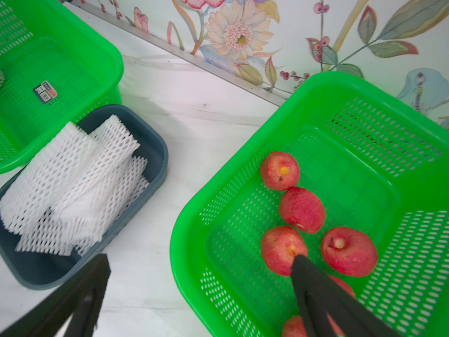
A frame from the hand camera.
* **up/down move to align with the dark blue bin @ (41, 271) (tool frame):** Down 14.6 cm.
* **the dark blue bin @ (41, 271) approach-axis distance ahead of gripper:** 9.8 cm.
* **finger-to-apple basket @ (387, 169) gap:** 38.4 cm.
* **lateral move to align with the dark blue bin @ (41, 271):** Left 21.0 cm.
